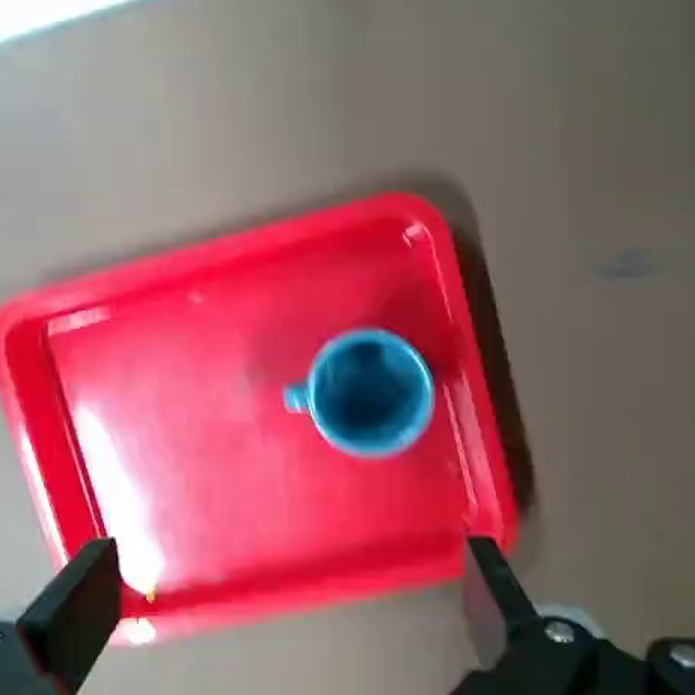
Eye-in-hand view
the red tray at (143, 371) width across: 33 cm
